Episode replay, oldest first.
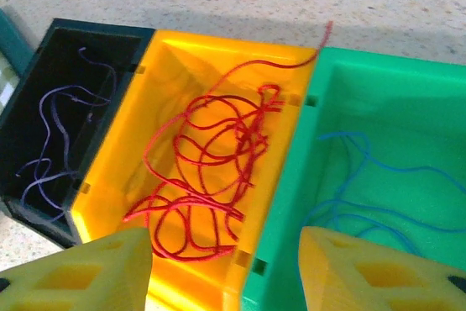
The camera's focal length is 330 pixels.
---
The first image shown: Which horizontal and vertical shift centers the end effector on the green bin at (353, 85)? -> Correction is 77 millimeters right and 6 millimeters up.
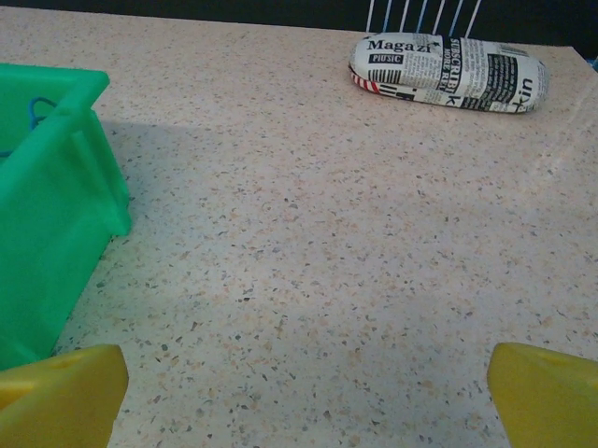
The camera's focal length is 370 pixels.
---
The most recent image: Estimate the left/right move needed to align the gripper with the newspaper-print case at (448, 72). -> Probably 115 millimeters right.
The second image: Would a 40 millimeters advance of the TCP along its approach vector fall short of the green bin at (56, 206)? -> yes
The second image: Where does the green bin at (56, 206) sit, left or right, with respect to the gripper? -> left
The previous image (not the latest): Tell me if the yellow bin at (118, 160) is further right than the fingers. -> no
